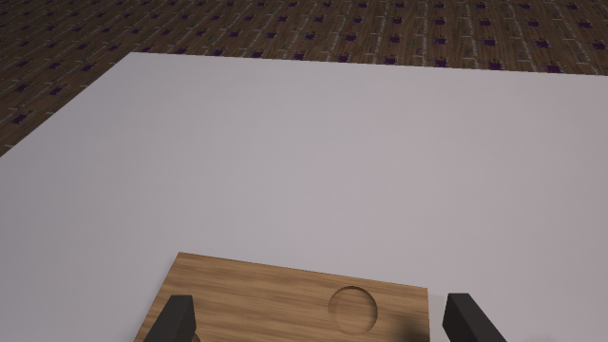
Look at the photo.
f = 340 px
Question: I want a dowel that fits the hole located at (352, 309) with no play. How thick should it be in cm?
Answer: About 2.5 cm.

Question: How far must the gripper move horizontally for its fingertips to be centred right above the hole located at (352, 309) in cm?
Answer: About 1.9 cm.

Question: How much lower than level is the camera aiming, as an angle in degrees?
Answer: About 46 degrees.

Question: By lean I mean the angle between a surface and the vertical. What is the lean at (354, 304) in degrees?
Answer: About 90 degrees.

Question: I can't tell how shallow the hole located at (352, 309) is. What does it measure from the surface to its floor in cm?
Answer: About 0.4 cm.

